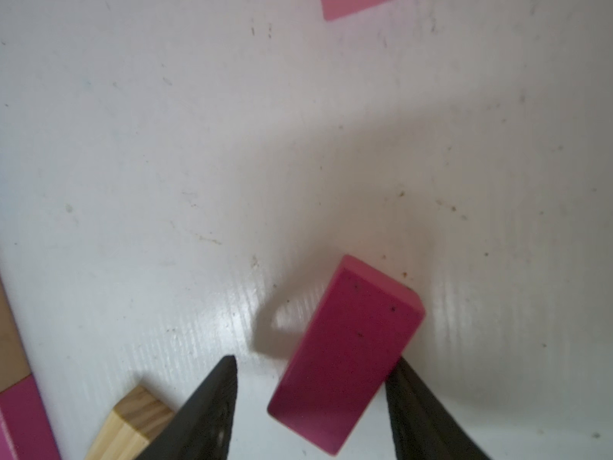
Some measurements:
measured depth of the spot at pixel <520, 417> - 10.3 centimetres.
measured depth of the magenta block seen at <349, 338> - 8.5 centimetres.
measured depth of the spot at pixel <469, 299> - 9.8 centimetres.
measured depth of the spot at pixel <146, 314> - 11.7 centimetres.
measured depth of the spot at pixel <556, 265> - 9.0 centimetres.
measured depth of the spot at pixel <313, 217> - 9.9 centimetres.
